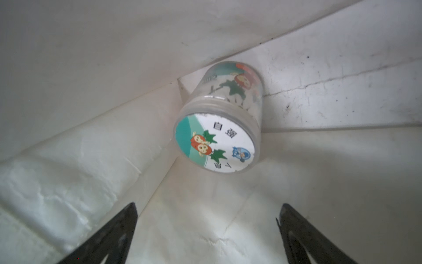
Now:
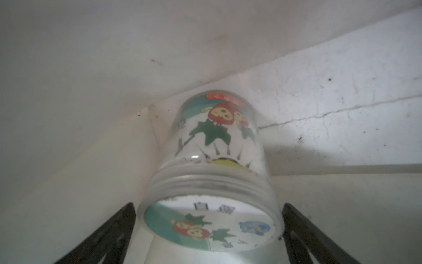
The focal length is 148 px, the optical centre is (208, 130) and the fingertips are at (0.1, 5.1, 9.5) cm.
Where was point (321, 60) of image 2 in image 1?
[300, 42]
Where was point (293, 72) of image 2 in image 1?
[280, 52]
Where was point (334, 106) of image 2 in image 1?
[313, 79]
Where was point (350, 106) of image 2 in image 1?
[324, 79]
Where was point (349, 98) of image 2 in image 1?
[323, 72]
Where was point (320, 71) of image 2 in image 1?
[300, 50]
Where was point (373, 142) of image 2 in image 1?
[344, 109]
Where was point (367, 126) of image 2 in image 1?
[339, 96]
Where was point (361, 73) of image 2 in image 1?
[330, 52]
